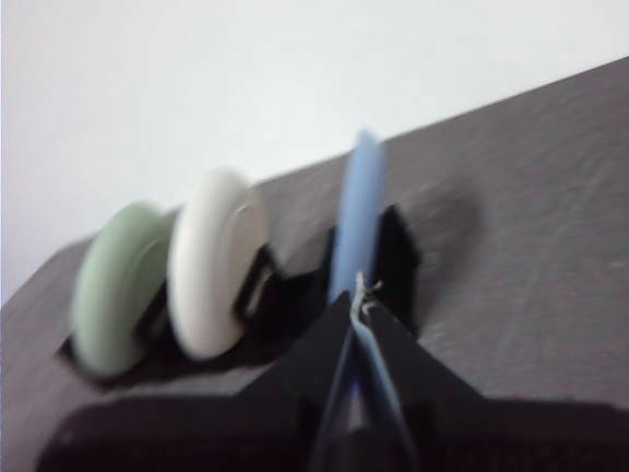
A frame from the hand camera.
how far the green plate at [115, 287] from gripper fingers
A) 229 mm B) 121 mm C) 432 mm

C

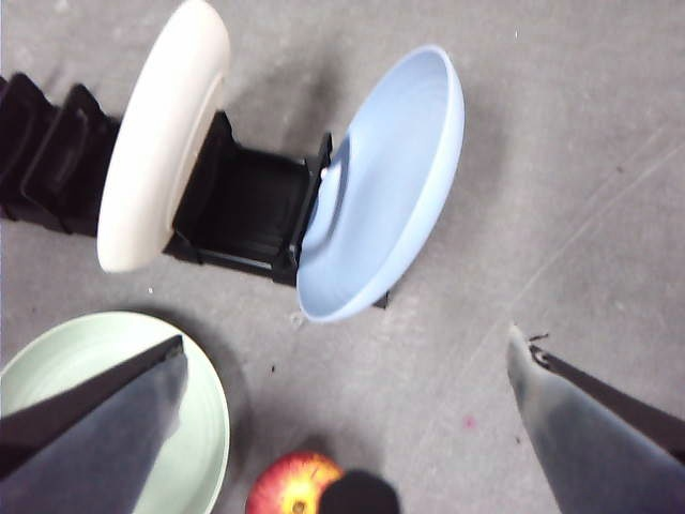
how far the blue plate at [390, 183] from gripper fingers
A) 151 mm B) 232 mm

B

